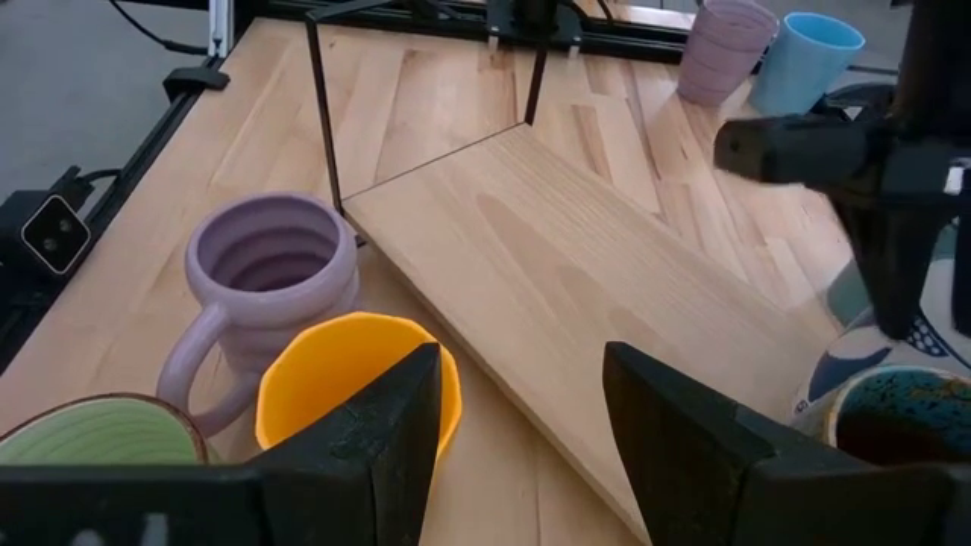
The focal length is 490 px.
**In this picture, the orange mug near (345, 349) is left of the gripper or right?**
Left

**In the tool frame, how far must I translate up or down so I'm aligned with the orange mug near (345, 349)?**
Down 6.9 centimetres

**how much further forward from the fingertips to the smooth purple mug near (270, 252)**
18.7 centimetres

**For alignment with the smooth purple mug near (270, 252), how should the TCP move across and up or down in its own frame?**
Left 14.0 centimetres and down 3.5 centimetres

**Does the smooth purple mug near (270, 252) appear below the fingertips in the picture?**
No

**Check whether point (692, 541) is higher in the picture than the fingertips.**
No

